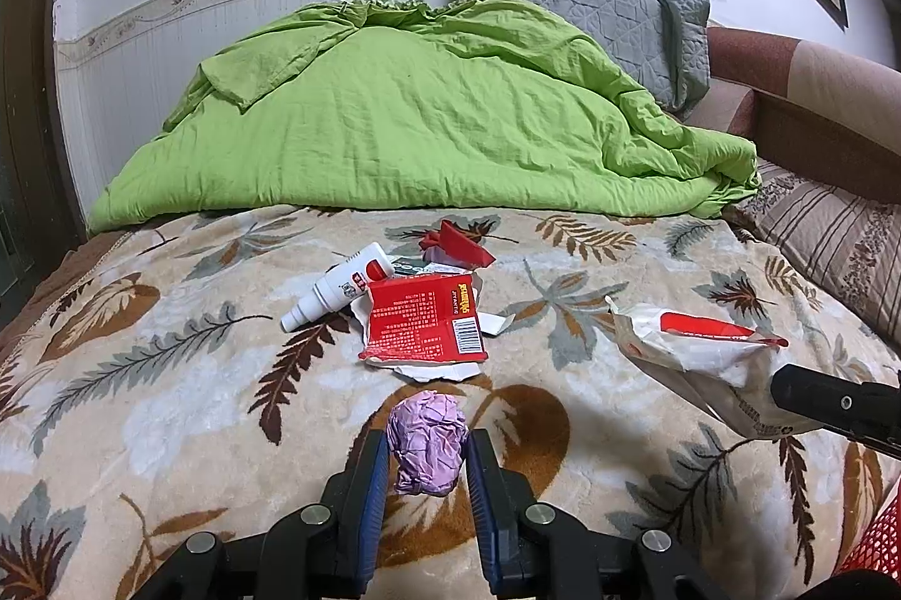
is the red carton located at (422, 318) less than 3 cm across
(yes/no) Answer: no
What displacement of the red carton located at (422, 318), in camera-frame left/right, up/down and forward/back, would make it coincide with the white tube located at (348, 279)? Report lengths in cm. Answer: left by 5.5 cm, then up by 3.0 cm, then back by 0.0 cm
